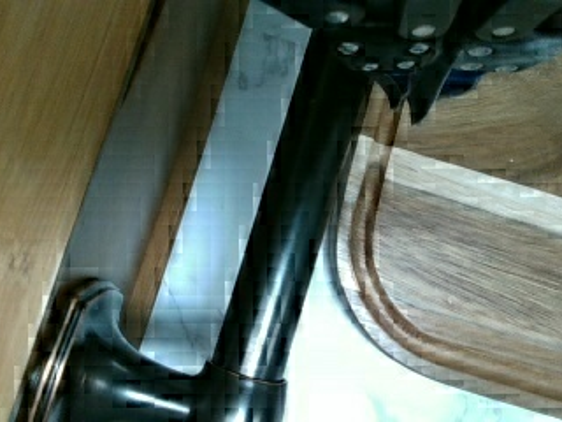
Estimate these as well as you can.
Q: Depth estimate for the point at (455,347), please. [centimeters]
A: 22.4cm
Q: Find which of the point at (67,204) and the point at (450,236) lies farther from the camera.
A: the point at (450,236)
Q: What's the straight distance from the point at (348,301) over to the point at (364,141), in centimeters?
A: 6.7cm
